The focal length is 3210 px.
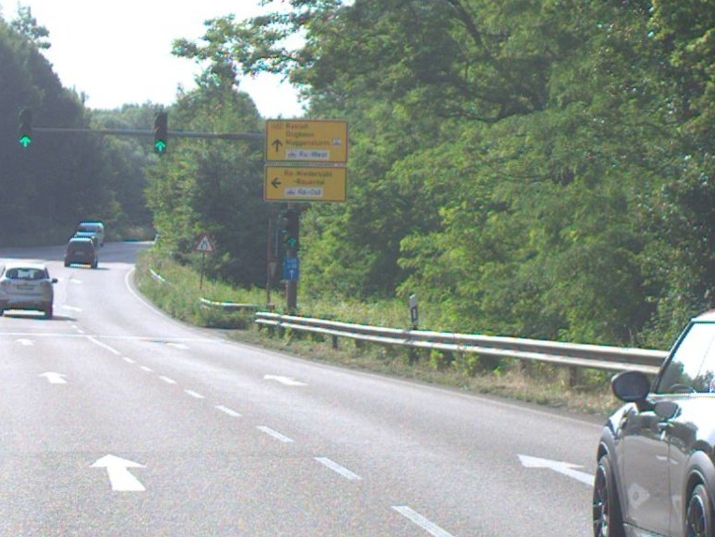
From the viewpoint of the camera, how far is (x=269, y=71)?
6708 centimetres

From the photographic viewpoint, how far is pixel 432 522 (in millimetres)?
20335

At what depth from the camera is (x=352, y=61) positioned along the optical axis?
62.8 m

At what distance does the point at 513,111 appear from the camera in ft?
210

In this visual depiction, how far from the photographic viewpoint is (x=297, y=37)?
215ft
